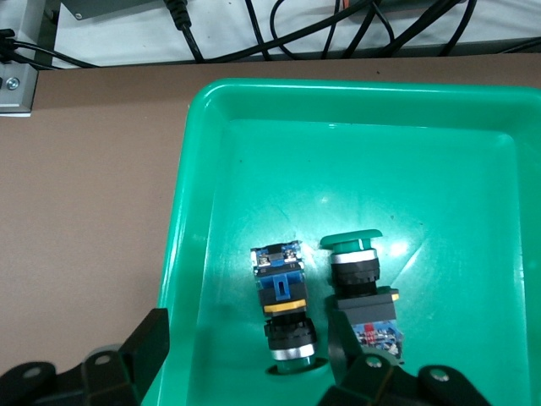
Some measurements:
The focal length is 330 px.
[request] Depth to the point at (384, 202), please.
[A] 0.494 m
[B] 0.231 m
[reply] [B]
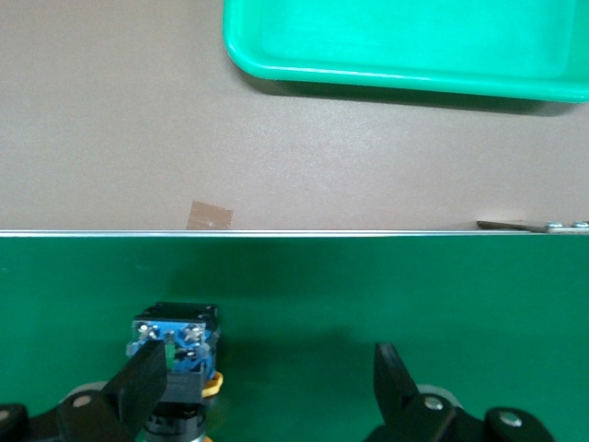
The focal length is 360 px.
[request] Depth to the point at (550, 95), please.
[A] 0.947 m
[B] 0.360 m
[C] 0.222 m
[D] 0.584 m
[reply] [C]
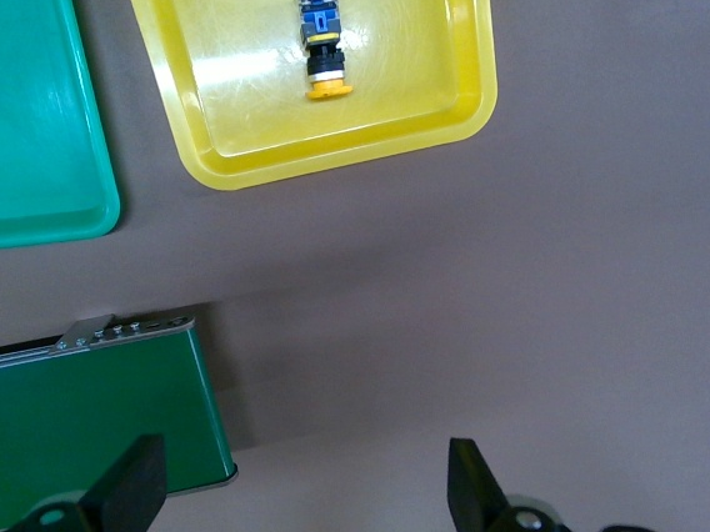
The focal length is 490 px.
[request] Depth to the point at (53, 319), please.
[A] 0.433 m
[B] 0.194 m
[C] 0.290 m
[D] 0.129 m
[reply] [A]
